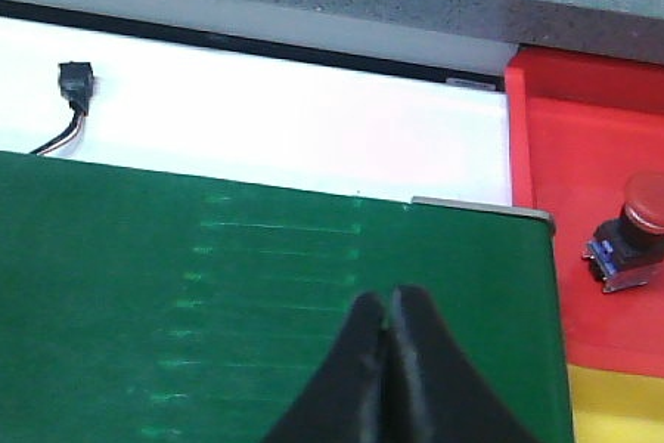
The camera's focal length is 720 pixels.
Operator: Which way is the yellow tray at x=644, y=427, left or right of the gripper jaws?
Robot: right
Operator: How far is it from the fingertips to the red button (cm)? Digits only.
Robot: 31.8
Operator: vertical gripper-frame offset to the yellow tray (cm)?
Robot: 20.5 down
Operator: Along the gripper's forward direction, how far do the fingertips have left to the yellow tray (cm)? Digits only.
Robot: 21.6
